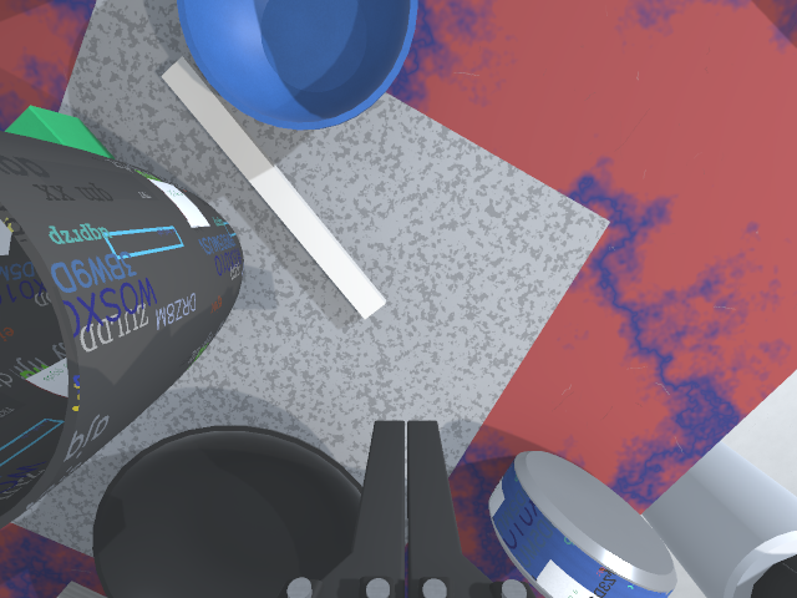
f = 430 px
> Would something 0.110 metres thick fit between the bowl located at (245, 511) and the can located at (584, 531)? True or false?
false
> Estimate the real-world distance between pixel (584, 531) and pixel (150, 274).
0.195 metres
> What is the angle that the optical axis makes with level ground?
78°
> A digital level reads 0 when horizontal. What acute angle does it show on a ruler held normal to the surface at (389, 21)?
36°
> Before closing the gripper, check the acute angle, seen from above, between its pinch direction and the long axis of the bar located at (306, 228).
52°
